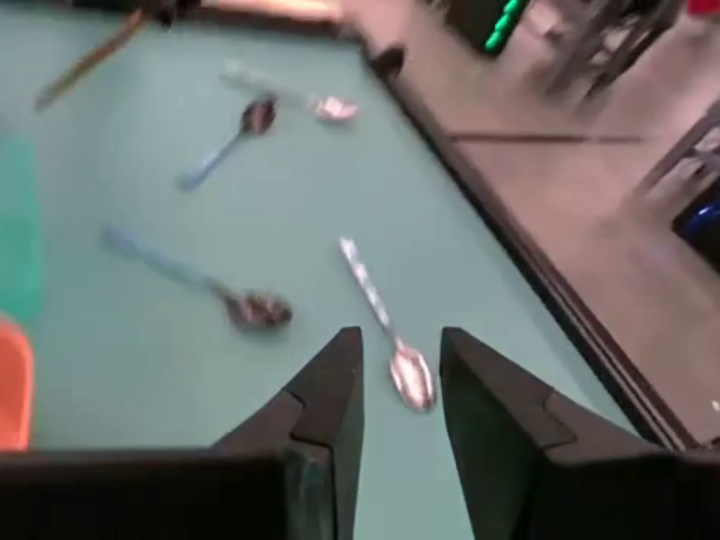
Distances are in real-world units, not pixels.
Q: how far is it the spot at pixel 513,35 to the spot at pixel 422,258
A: 391.5 cm or so.
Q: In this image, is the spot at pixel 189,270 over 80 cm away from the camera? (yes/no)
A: No.
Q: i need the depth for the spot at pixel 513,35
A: Approximately 378.5 cm.
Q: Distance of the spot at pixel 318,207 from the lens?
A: The spot at pixel 318,207 sits about 50.3 cm away.
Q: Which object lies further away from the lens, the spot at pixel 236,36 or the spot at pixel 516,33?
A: The spot at pixel 516,33, it's more distant.
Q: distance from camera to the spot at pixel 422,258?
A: It's about 49.9 cm away.
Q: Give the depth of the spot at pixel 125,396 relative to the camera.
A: Close to 32.1 cm.
